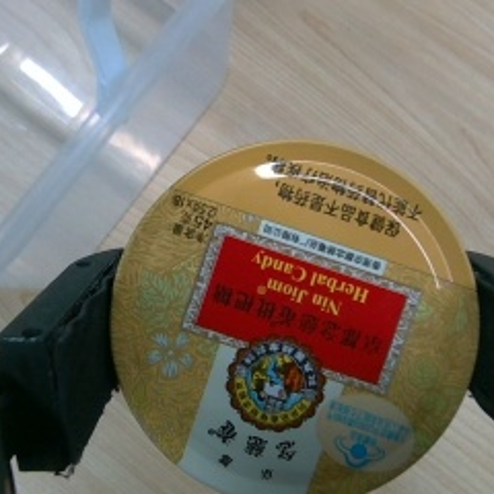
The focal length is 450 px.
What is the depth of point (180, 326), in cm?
7.9
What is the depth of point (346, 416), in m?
0.079
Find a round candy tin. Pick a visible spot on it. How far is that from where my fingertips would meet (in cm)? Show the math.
Where the fingertips would meet: at (283, 272), depth ≈ 11.2 cm
Round candy tin: at (295, 315), depth ≈ 7.8 cm
Forward = object depth − fingertip depth = 7.8 − 11.2 = -3.4 cm
Right of the fingertips ≈ -0.1 cm
Down from the fingertips ≈ 0.6 cm
Total distance = √(forward² + right² + down²) = √((-3.4)² + (-0.1)² + 0.6²) = 3.5 cm
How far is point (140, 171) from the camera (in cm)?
23.4
